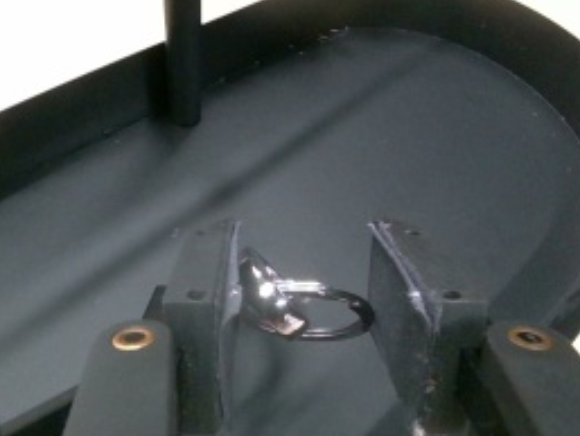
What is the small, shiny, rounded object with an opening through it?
A shiny metallic ring-shaped object
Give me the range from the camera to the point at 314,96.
The range from the camera to the point at 314,96 is 21.1 cm.
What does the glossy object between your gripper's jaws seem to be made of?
Polished metal, by the look of it
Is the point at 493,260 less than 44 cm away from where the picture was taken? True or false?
True.
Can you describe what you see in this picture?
My two dark gripper jaws are around a shiny ring-shaped object, above a dark tray-like surface with a raised, curved rim.
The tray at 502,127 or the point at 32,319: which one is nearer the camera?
In this photo, of the tray at 502,127 and the point at 32,319, the one closer to the camera is the point at 32,319.
